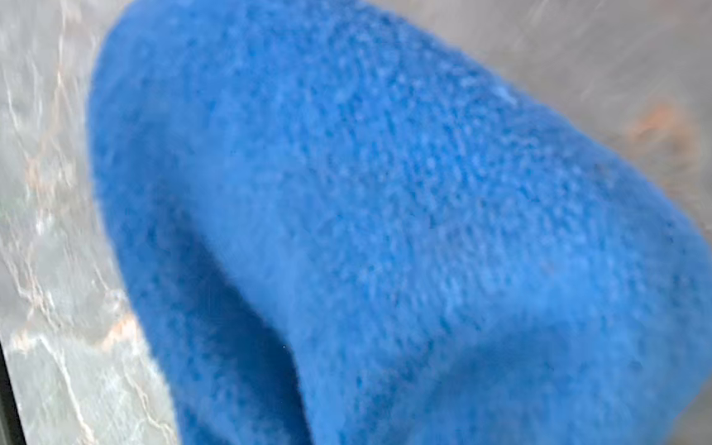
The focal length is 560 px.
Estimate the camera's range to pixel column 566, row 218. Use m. 0.059 meters
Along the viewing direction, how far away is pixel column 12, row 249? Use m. 0.301 meters
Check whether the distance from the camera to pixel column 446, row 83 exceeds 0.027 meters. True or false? true
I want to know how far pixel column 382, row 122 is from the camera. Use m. 0.064 meters
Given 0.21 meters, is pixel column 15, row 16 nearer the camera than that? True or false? false
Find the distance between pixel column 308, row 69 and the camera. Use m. 0.066 meters
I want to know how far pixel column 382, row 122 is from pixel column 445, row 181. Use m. 0.010 meters
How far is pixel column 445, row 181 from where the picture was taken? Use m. 0.063 meters
